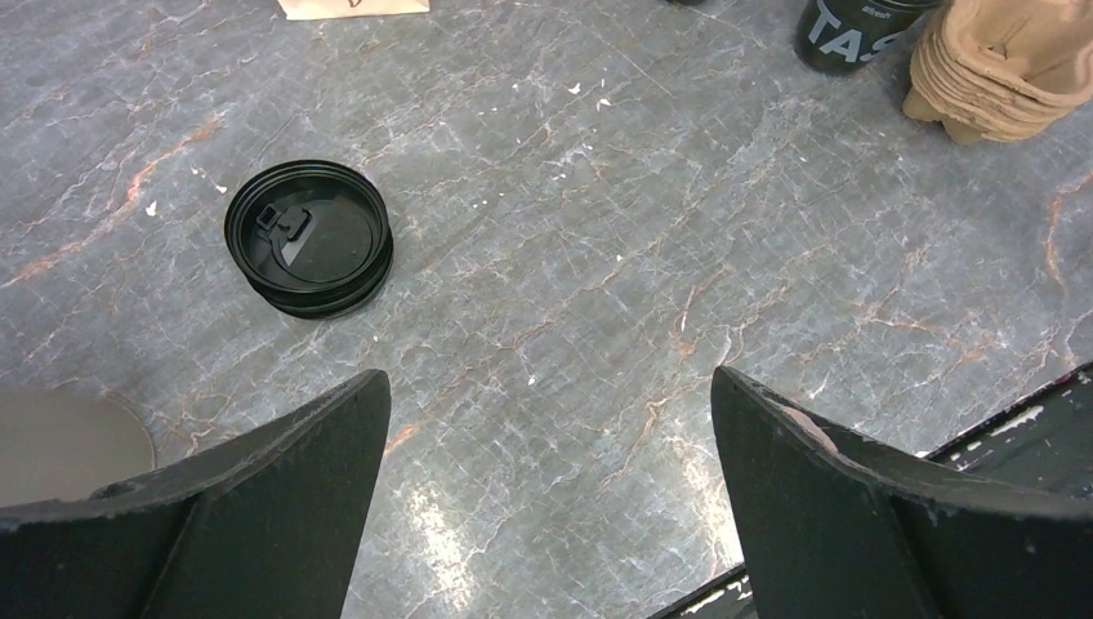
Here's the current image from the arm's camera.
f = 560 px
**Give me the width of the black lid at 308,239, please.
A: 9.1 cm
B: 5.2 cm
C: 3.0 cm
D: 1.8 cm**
A

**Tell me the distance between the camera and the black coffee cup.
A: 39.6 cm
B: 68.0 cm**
A

